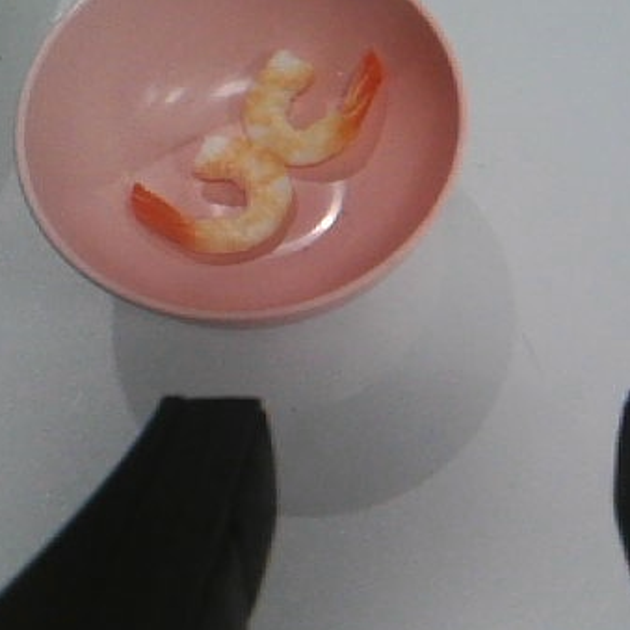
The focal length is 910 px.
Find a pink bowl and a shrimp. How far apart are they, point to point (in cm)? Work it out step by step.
Pink bowl: pixel (145, 69), depth ~ 31.4 cm
Shrimp: pixel (287, 77), depth ~ 32.8 cm
Offset in the image plane ~ 4.6 cm
Depth offset = 32.8 - 31.4 = 1.4 cm
Distance = sqrt(offset in the image plane**2 + depth offset**2) = sqrt(4.6**2 + 1.4**2) = 4.8 cm
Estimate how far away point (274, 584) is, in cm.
27.9
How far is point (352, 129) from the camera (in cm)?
32.4
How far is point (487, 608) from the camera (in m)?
0.280
